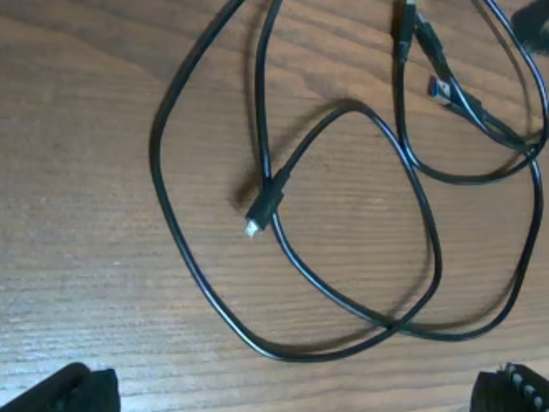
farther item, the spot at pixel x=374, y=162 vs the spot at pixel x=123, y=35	The spot at pixel x=374, y=162.
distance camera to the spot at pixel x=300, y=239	27.9cm.
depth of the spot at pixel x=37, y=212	22.5cm.
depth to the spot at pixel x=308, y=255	28.2cm.
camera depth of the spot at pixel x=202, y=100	25.7cm.
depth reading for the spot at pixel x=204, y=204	25.6cm.
